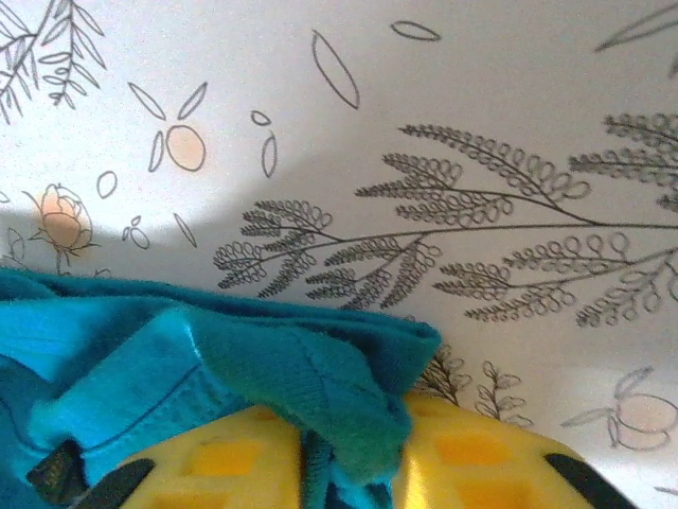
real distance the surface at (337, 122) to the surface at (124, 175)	5 cm
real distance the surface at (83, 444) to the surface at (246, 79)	10 cm
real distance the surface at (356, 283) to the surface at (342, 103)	3 cm
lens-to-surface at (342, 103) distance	7 cm
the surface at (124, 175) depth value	9 cm
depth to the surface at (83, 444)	10 cm
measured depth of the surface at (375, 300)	8 cm
